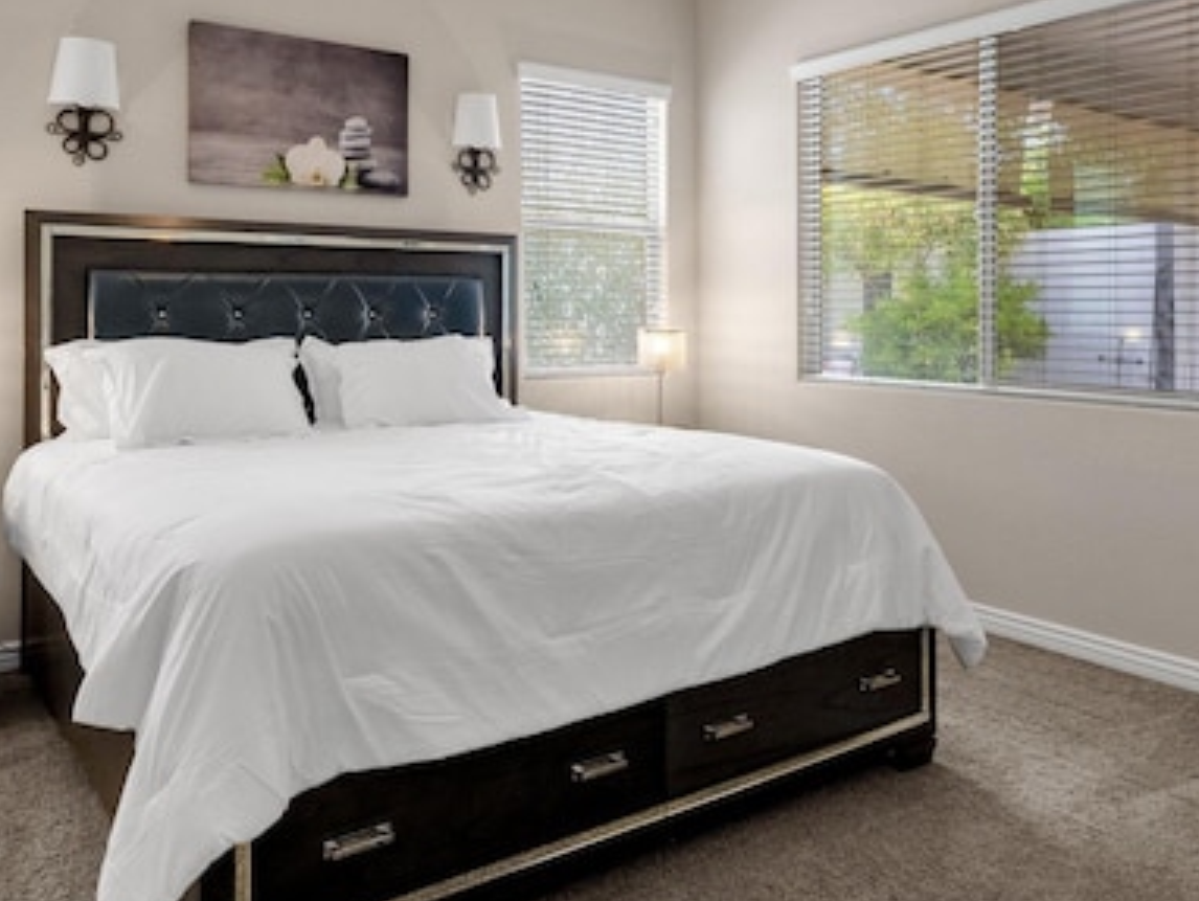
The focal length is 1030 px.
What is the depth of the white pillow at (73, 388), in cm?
331.6
